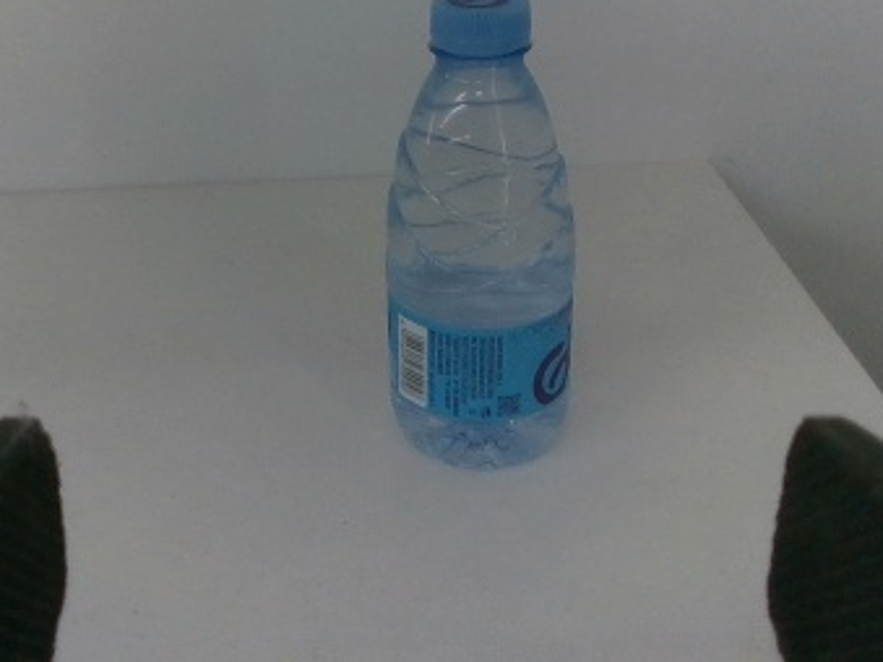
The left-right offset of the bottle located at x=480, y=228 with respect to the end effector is 3.3 cm to the right.
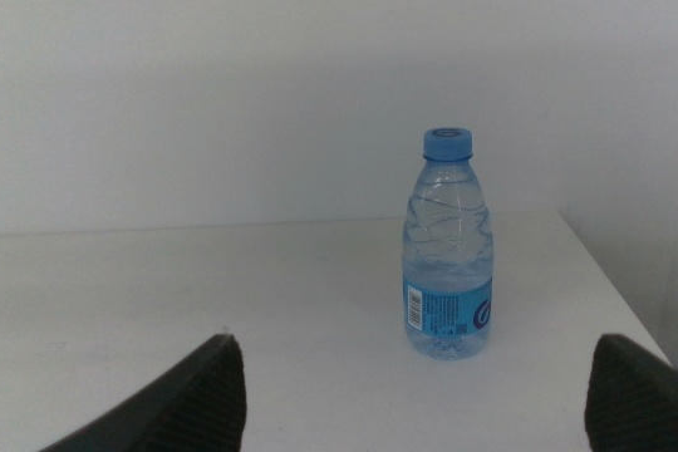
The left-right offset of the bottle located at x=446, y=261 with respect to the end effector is 3.4 cm to the right.
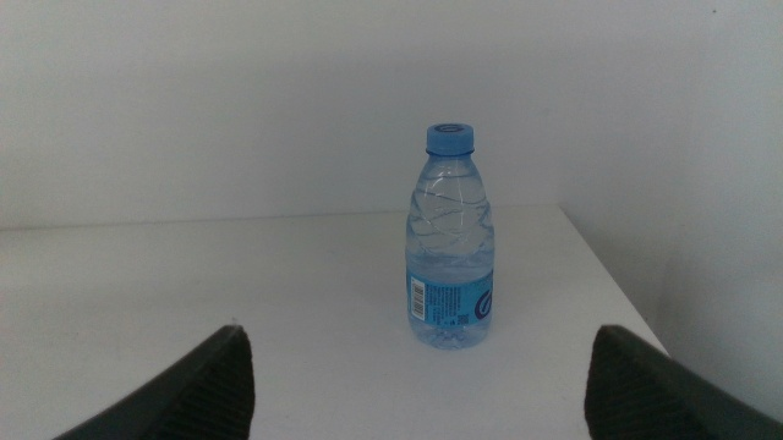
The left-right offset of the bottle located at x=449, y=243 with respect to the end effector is 3.3 cm to the right.
